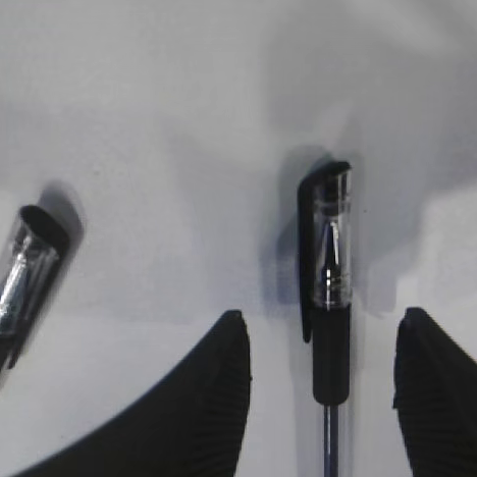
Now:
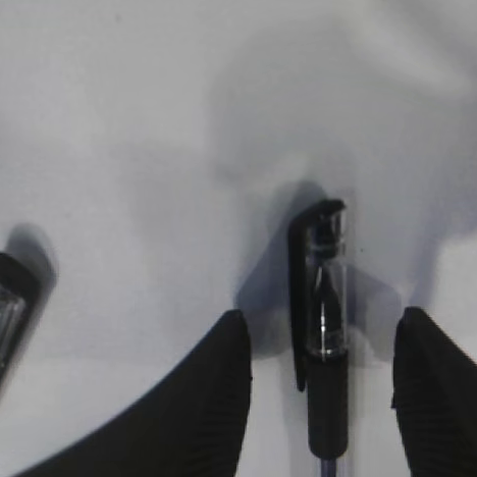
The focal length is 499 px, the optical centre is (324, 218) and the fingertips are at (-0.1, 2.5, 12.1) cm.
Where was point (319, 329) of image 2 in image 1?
[325, 282]
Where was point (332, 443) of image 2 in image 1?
[335, 391]
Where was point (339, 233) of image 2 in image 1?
[345, 192]
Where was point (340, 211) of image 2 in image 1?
[347, 171]
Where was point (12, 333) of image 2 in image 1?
[42, 284]
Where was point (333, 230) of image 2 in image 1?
[340, 189]
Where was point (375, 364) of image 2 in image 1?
[377, 314]
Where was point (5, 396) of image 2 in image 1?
[32, 346]
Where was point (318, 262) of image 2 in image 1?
[325, 219]
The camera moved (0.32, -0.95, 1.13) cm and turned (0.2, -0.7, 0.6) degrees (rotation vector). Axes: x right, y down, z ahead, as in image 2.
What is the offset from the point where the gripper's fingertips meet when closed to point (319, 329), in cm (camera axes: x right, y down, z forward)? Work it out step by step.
Match in image 1: (325, 282)
Lens distortion: small
Corrected for the turn = (325, 282) rotated by (-0.2, 0.7, -0.6) degrees = (332, 284)
Parallax in y = 284 − 329 = -45 px
Pixels from centre = 284 − 218 = 66 px
Depth = (focal length × move down − pixels from centre × move ahead) / parallax = (499 × (-0.95) − 66 × 1.13) / (-45) = (-474.05 − 74.58) / (-45) = -548.63 / (-45) = 12.2 cm
Right of the camera = (x − centre x) × depth / focal length = (319 − 324) × 12.2 / 499 = -0.1 cm
Down from the camera = (y − centre y) × depth / focal length = (329 − 218) × 12.2 / 499 = 2.7 cm
Offset = (right, down, depth) − fingertips = (-0.1, 2.7, 12.2) − (-0.1, 2.5, 12.1) = (0.0, 0.2, 0.1) cm
Is that point where the fingertips would close? yes
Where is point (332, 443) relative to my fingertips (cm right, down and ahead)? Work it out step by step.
Match in image 1: (335, 391)
Lens distortion: small
Corrected for the turn = (335, 391) rotated by (-0.2, 0.7, -0.6) degrees = (343, 393)
Parallax in y = 393 − 443 = -50 px
Pixels from centre = 393 − 218 = 175 px
Depth = (focal length × move down − pixels from centre × move ahead) / parallax = (499 × (-0.95) − 175 × 1.13) / (-50) = (-474.05 − 197.75) / (-50) = -671.8 / (-50) = 13.4 cm
Right of the camera = (x − centre x) × depth / focal length = (332 − 324) × 13.4 / 499 = 0.2 cm
Down from the camera = (y − centre y) × depth / focal length = (443 − 218) × 13.4 / 499 = 6.0 cm
Offset = (right, down, depth) − fingertips = (0.2, 6.0, 13.4) − (-0.1, 2.5, 12.1) = (0.3, 3.5, 1.3) cm
Is that point where the fingertips would close? no
